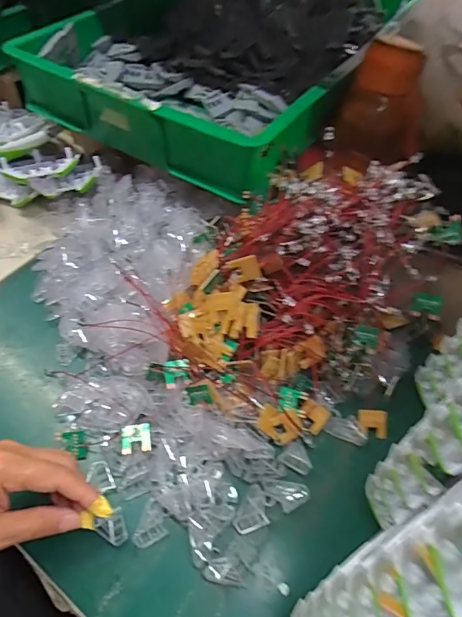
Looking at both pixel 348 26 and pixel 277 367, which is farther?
pixel 348 26

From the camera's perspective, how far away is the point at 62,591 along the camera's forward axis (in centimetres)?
30.6

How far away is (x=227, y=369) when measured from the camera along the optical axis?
380 mm

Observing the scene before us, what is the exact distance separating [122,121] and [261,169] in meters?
0.171

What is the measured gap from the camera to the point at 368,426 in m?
0.395

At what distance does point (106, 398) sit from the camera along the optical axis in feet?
1.226

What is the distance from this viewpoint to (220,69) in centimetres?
55.4

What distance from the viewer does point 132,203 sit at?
0.508 meters

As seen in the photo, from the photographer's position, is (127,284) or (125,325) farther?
(127,284)

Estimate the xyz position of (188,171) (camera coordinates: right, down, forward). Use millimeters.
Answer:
(-51, -160, 472)

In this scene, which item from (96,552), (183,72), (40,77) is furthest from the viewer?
(183,72)

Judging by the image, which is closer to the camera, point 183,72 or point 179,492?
point 179,492

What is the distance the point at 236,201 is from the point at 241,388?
199 mm

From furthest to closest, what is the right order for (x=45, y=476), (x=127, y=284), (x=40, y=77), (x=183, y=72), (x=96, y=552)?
(x=183, y=72), (x=40, y=77), (x=127, y=284), (x=96, y=552), (x=45, y=476)

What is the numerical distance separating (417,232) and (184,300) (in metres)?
0.235

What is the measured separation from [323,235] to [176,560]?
31.3 centimetres

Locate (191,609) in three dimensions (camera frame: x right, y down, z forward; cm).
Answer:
(-3.0, 22.8, 30.6)

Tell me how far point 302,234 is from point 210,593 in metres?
0.307

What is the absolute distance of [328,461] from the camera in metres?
0.383

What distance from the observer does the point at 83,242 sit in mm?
492

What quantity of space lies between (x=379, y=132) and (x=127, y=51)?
1.184 ft

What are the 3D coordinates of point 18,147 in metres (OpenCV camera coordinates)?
(-0.292, -0.220, 0.541)

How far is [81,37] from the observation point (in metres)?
0.539
